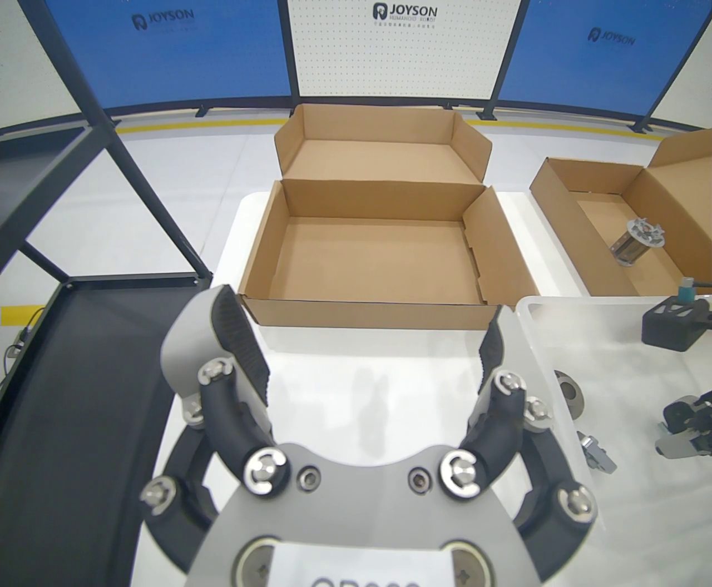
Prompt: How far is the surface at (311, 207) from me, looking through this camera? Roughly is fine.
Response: 425 millimetres

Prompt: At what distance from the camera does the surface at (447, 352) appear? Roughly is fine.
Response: 314 millimetres

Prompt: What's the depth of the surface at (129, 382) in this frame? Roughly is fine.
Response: 461 millimetres

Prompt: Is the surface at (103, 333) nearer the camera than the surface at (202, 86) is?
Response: Yes

